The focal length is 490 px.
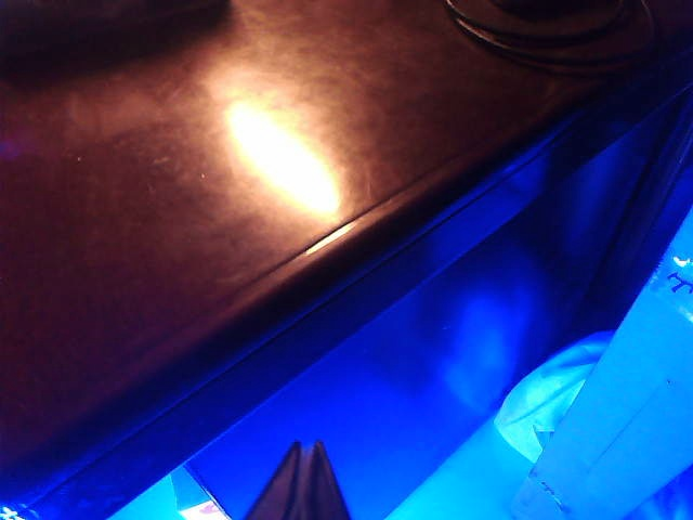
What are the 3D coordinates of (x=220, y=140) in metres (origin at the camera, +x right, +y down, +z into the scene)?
(-0.076, -0.068, 0.283)

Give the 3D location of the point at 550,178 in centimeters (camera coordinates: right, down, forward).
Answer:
(12.5, -5.1, 31.1)

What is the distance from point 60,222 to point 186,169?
0.066 meters

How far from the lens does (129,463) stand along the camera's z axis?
0.185m

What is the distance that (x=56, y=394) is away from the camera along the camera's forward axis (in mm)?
176

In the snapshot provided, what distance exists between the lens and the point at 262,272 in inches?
8.28

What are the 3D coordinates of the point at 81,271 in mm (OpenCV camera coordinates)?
(-119, 6, 218)

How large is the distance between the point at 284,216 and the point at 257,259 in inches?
1.15

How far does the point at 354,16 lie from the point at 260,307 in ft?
0.947

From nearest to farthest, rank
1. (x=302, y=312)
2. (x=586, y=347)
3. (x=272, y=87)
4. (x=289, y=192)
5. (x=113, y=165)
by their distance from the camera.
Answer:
1. (x=302, y=312)
2. (x=289, y=192)
3. (x=113, y=165)
4. (x=272, y=87)
5. (x=586, y=347)

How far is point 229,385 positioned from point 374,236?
0.090 m

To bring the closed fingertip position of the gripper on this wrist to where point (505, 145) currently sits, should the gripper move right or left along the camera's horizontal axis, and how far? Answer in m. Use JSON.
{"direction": "right", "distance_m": 0.092}

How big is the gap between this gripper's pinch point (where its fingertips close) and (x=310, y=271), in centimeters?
12.0

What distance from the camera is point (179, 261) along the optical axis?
21.8 centimetres

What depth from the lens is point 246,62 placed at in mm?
349

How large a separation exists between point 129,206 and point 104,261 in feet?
0.124

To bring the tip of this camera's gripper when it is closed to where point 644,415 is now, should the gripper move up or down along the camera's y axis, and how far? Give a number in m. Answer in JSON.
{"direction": "down", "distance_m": 0.115}

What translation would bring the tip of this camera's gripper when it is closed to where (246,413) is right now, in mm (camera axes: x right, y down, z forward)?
(-38, 32, 124)

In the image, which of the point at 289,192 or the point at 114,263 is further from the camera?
the point at 289,192

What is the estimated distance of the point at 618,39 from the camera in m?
0.337

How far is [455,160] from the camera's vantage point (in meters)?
0.258

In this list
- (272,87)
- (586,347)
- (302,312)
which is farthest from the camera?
(586,347)

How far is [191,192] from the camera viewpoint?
9.92 inches

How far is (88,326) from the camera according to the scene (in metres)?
0.196

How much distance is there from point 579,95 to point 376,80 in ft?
0.408

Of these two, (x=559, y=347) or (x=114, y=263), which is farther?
(x=559, y=347)

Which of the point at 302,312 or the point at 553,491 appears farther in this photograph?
the point at 553,491
